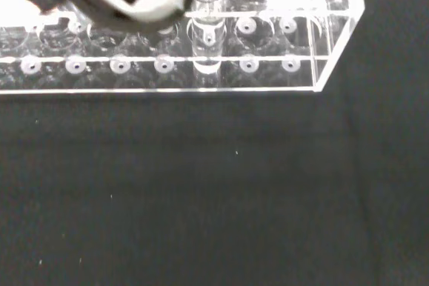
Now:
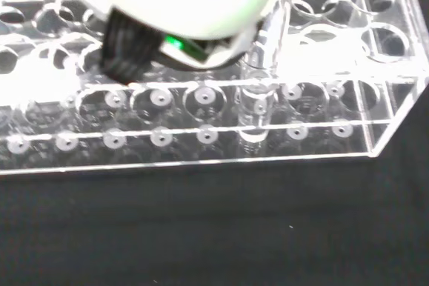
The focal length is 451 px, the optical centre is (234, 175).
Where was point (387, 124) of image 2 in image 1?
[326, 61]
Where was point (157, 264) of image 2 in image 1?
[116, 181]
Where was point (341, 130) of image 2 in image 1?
[290, 65]
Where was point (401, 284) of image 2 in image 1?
[330, 204]
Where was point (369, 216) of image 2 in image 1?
[309, 145]
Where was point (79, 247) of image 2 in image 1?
[45, 164]
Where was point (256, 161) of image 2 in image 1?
[210, 92]
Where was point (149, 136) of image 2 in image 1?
[108, 63]
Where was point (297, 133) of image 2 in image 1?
[249, 66]
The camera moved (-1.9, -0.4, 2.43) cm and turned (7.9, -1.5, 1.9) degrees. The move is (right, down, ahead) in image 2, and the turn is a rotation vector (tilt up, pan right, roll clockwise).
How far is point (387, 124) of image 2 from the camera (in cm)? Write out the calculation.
Match in image 1: (326, 61)
Lens distortion: small
With the camera's turn undone = (326, 61) rotated by (-7.9, 1.5, -1.9) degrees = (333, 122)
Parallax in x = 333 - 387 = -54 px
Pixels from centre = 333 - 234 = 99 px
Depth = (focal length × move right - pixels from centre × move ahead) / parallax = (451 × (-1.9) - 99 × 2.43) / (-54) = (-856.9 - 240.57) / (-54) = -1097.47 / (-54) = 20.3 cm
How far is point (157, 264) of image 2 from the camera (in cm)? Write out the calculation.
Match in image 1: (116, 181)
Lens distortion: small
With the camera's turn undone = (116, 181) rotated by (-7.9, 1.5, -1.9) degrees = (129, 247)
Parallax in x = 129 - 157 = -28 px
Pixels from centre = 129 - 234 = -105 px
Depth = (focal length × move right - pixels from centre × move ahead) / parallax = (451 × (-1.9) - (-105) × 2.43) / (-28) = (-856.9 - (-255.15)) / (-28) = -601.75 / (-28) = 21.5 cm
